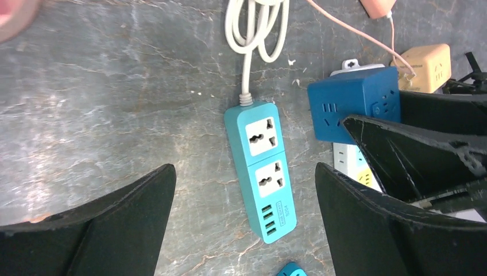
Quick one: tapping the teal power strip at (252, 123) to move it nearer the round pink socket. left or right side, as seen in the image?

right

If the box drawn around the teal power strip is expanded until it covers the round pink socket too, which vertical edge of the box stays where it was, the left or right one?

right

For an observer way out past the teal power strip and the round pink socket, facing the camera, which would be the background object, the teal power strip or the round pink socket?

the round pink socket

